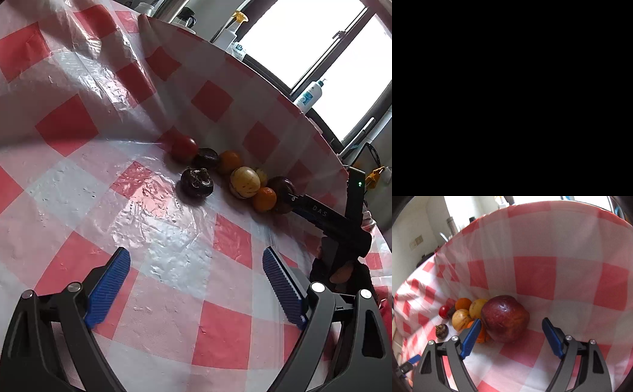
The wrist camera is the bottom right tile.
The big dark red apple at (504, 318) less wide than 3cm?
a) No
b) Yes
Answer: a
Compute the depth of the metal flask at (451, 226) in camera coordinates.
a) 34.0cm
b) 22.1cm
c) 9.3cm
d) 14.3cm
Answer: a
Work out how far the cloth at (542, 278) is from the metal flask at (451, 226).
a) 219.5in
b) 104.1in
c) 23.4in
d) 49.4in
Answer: c
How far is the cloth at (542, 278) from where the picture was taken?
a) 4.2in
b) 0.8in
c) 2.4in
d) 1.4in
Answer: a
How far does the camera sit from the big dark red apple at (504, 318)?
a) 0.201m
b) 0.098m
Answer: b
